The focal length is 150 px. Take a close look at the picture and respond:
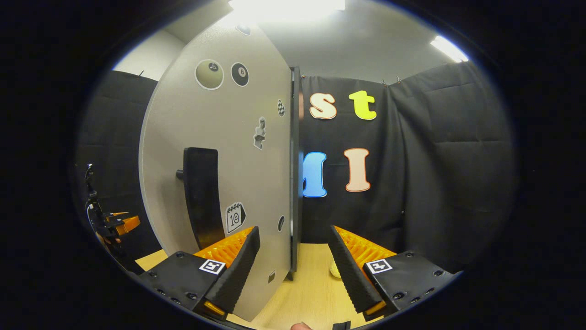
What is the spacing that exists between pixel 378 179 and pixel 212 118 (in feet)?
2.721

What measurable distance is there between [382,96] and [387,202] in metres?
0.815

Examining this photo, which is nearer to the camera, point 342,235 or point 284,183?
point 342,235

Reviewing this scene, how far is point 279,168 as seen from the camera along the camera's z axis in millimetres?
313

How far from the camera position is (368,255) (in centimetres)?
8.0

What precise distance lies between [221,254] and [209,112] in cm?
16.8

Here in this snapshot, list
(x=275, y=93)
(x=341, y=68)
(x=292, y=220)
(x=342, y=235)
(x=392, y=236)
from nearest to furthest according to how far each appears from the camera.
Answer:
(x=342, y=235) → (x=275, y=93) → (x=292, y=220) → (x=392, y=236) → (x=341, y=68)

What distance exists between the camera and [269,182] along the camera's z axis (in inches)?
10.92

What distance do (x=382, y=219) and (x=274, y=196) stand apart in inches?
28.97

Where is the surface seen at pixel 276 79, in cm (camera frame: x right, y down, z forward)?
(-4.1, -24.0, 28.7)

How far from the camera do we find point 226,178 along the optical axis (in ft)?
0.558

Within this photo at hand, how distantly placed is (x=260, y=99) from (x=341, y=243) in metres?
0.274

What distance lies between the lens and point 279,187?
1.039 feet

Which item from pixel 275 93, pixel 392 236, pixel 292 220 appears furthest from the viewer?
pixel 392 236

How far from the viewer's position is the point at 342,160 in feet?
2.510

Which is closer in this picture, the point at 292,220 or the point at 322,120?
the point at 292,220

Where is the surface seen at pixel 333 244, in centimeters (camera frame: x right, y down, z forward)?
(3.9, 8.5, 12.1)

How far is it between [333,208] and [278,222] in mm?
508

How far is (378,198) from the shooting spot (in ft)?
2.330

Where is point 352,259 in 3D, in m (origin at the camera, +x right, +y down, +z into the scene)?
(0.042, 0.074, 0.079)

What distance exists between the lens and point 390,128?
0.723 m

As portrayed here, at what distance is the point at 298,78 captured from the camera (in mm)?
362

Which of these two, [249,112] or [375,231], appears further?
[375,231]
